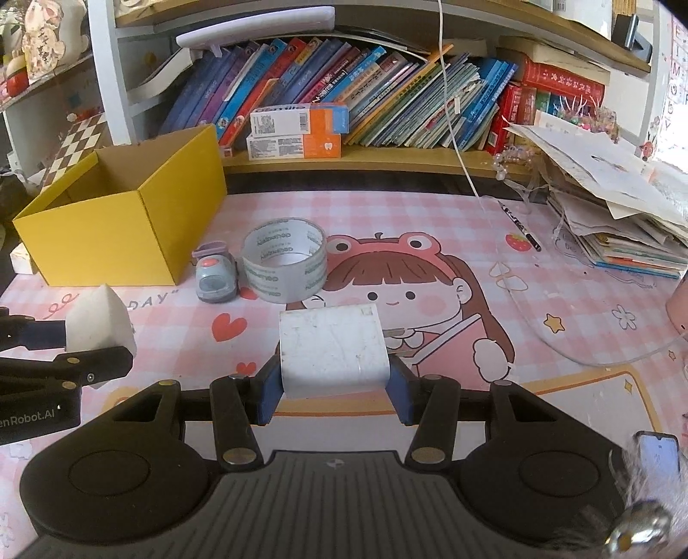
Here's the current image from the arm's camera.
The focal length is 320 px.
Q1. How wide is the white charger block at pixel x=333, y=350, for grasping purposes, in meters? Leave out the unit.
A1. 0.045

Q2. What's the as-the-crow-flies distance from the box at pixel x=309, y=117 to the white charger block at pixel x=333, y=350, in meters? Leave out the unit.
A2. 0.398

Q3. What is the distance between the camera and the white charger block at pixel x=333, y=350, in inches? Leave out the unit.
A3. 5.3

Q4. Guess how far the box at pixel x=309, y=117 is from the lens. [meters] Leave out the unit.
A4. 0.421

